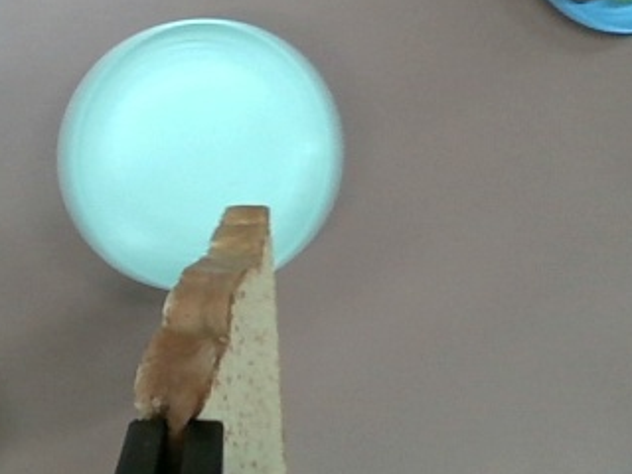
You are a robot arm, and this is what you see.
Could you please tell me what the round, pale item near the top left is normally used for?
It is normally used for serving or holding food.
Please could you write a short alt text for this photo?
A dark gripper holds a brown-topped, pale wedge beside an empty turquoise plate on a plain surface.
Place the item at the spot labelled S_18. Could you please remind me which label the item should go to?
Label S_18.
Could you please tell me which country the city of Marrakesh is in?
Marrakesh is in Morocco.
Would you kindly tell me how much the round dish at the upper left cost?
I'm sorry, but I can't tell its price from a photo.
How far is the point at (530, 447) from me, looking through this camera?
0.723 m
Estimate how far from the lens the green plate at pixel (198, 151) is.
0.563 m
how far away is the slice at pixel (228, 346) from the camera in this shot
0.165 m
